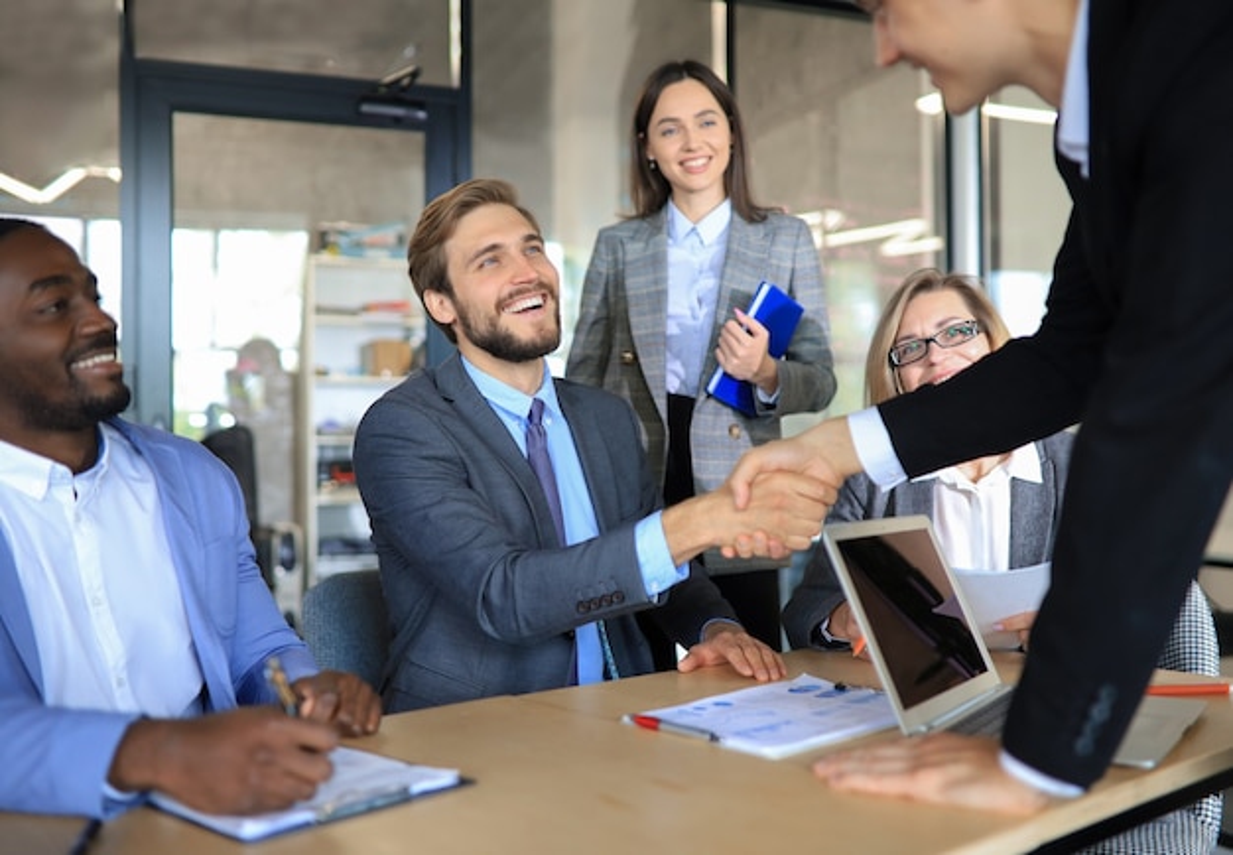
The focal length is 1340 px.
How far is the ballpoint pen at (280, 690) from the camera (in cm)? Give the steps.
Edges: (268, 659), (296, 716)
Physical size across the line of sight: about 7.1 cm
Apparent size = sqrt((296 - 268)^2 + (716 - 659)^2) = 64 px
Distance from the camera = focal length * physical size / apparent size = 1340 * 7.1 / 64 = 148.7 cm
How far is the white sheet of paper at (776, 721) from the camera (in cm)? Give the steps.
Edges: (624, 716), (895, 725)
Physical size across the line of sight: about 34.7 cm
Apparent size = sqrt((895 - 624)^2 + (725 - 716)^2) = 271 px
Distance from the camera = focal length * physical size / apparent size = 1340 * 34.7 / 271 = 171.6 cm
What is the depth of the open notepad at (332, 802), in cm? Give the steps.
Edges: (148, 802), (463, 778)
Physical size across the line of sight: about 31.3 cm
Apparent size = sqrt((463 - 148)^2 + (802 - 778)^2) = 316 px
Distance from the camera = focal length * physical size / apparent size = 1340 * 31.3 / 316 = 132.7 cm
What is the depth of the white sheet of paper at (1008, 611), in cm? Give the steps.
Edges: (954, 575), (1050, 575)
Physical size across the line of sight: about 15.2 cm
Apparent size = 1050 - 954 = 96 px
Distance from the camera = focal length * physical size / apparent size = 1340 * 15.2 / 96 = 212.2 cm
